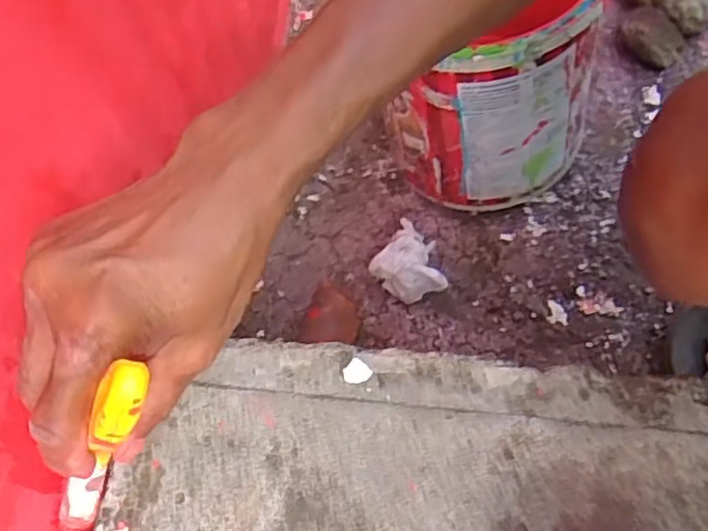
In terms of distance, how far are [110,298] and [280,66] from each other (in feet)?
0.381

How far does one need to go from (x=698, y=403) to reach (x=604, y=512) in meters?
0.067

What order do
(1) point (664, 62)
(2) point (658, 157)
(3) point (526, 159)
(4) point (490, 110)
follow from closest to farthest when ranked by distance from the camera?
1. (2) point (658, 157)
2. (4) point (490, 110)
3. (3) point (526, 159)
4. (1) point (664, 62)

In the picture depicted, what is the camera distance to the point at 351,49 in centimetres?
28.6

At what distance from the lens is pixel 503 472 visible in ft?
0.977

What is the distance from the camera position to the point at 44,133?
0.317 meters

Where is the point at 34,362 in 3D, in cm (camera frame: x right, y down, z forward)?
(-10.8, 3.3, 24.3)

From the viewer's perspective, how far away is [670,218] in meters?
0.232

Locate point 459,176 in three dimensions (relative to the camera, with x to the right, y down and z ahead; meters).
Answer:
(0.087, -0.072, 0.590)

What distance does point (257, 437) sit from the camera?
31.3 centimetres

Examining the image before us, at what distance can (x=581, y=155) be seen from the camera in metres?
0.660

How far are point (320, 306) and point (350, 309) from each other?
0.103 feet

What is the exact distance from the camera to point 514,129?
0.536m

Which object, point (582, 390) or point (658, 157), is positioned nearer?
point (658, 157)

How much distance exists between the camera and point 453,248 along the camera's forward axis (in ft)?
2.069

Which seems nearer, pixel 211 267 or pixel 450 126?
pixel 211 267

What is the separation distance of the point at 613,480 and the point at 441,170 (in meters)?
0.346

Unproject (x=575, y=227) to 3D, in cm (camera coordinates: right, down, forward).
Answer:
(19.8, -3.3, 63.4)

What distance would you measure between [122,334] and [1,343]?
95mm

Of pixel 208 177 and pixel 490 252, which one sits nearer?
pixel 208 177

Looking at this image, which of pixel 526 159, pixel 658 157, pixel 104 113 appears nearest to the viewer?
pixel 658 157

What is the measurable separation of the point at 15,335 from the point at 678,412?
286 mm

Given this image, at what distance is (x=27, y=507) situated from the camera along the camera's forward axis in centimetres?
31.8
